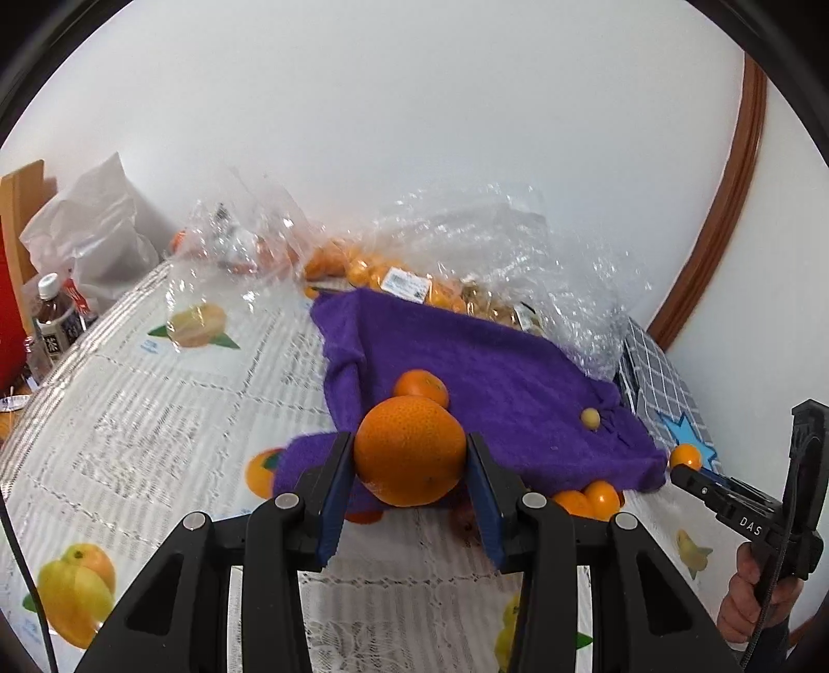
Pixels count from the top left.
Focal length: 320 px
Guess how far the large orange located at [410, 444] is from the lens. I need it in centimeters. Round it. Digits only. 10
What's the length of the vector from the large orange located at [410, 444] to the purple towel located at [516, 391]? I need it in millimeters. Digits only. 249
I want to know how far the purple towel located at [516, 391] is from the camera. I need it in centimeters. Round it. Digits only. 32
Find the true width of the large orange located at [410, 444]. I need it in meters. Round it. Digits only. 0.04
